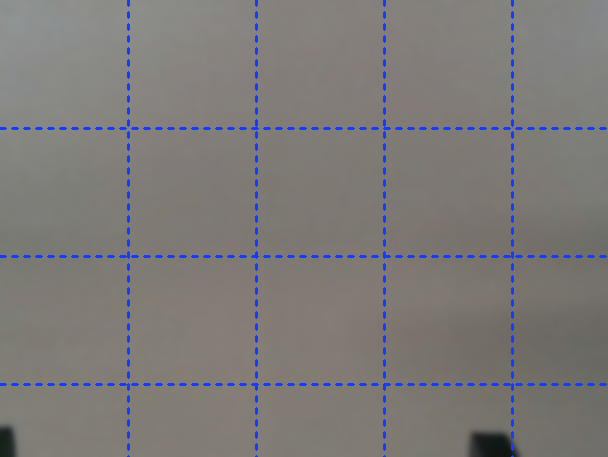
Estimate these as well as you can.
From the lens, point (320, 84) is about 55 centimeters away.
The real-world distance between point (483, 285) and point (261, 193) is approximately 18 centimeters.
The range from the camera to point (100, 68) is 55 centimeters.
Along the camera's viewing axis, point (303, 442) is 61 centimeters out.
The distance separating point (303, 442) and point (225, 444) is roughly 6 centimeters.
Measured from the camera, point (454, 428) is 61 centimeters away.
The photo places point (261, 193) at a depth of 57 centimeters.
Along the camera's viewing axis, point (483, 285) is 58 centimeters out.
